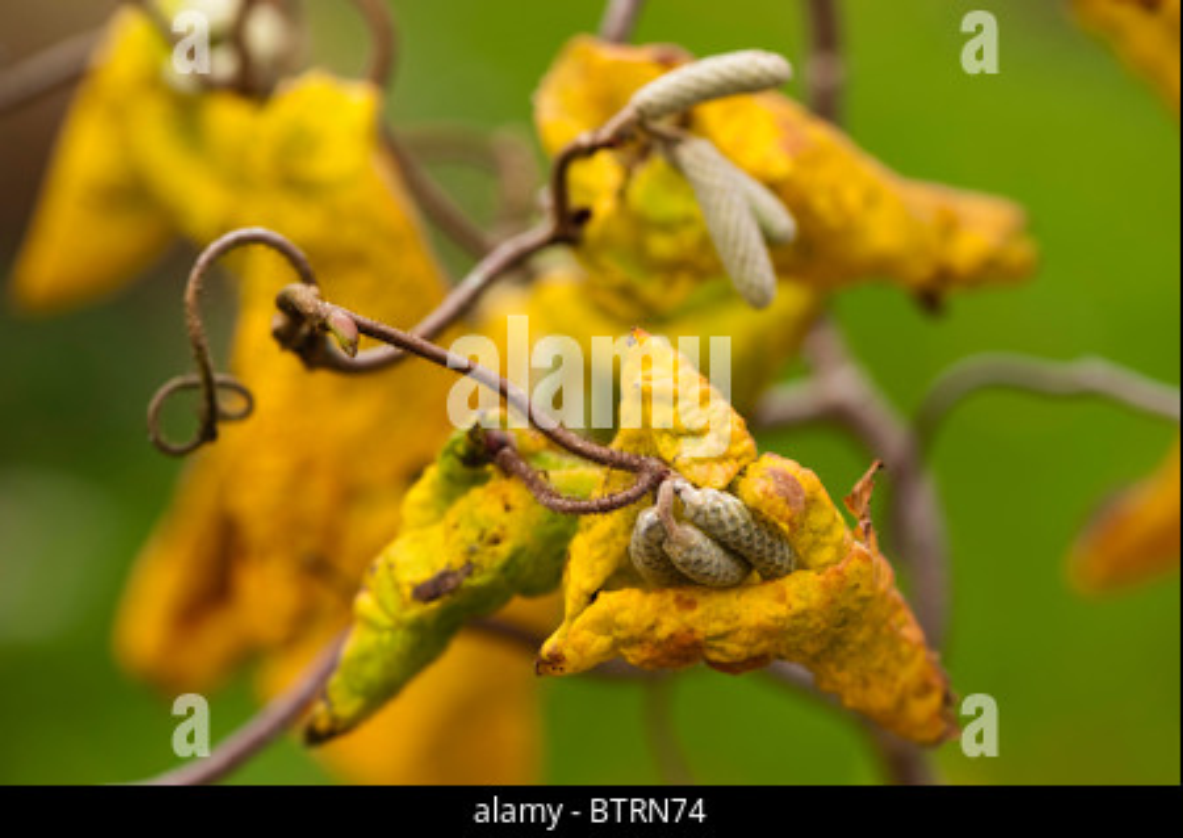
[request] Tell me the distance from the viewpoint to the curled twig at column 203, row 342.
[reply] 26.9 cm.
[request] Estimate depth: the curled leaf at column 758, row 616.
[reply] 25.6 cm.
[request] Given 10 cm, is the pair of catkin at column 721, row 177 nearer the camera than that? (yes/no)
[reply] No.
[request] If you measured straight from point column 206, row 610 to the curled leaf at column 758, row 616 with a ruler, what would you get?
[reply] 13.7 cm.
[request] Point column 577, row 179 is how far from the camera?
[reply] 29.8 cm.
